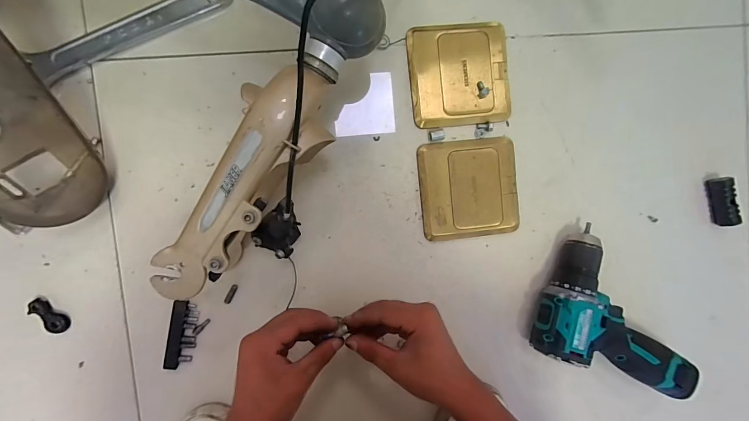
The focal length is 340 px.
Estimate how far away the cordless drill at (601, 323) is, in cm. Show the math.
Endpoints: (570, 235), (690, 397)
True size ≈ 24.8 cm
Size in pixels = sqrt((690 - 570)^2 + (397 - 235)^2) = 202 px
Depth = focal length * true size / size in pixels = 340 * 24.8 / 202 = 41.7 cm
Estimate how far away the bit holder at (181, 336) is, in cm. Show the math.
Endpoints: (184, 300), (173, 370)
True size ≈ 8.1 cm
Size in pixels = sqrt((184 - 173)^2 + (370 - 300)^2) = 71 px
Depth = focal length * true size / size in pixels = 340 * 8.1 / 71 = 38.8 cm
